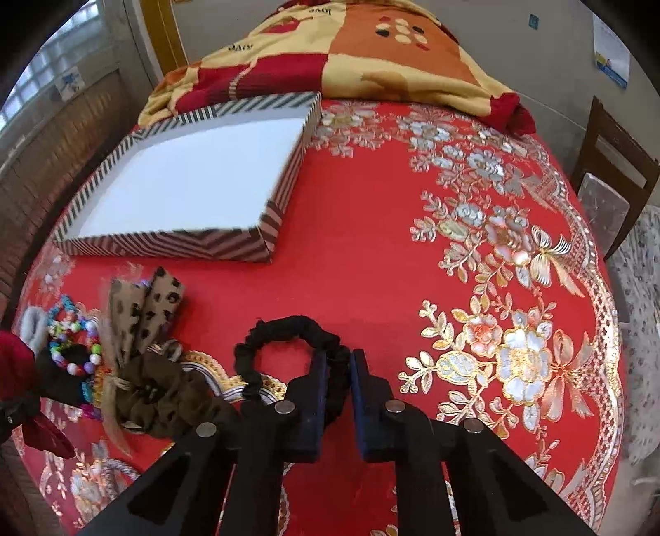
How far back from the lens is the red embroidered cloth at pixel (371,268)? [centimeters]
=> Close to 16.2 cm.
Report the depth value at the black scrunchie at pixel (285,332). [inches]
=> Estimated at 5.4 in.
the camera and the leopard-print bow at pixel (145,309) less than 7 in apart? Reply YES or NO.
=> YES
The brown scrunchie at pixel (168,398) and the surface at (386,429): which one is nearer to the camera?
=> The surface at (386,429), I think.
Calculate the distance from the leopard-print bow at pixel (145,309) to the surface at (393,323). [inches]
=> Around 5.7 in, point to point.
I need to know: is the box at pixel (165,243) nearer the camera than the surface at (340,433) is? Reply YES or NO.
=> NO
